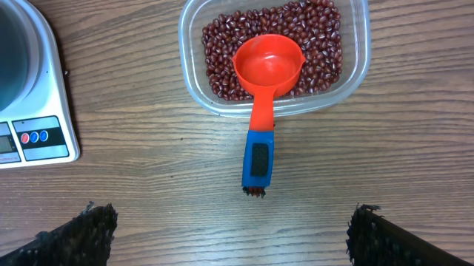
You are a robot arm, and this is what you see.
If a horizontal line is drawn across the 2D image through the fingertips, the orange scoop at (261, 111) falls above it.
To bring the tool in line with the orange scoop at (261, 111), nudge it right.
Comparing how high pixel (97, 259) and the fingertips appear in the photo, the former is lower.
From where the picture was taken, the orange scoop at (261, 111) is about 0.203 meters away.
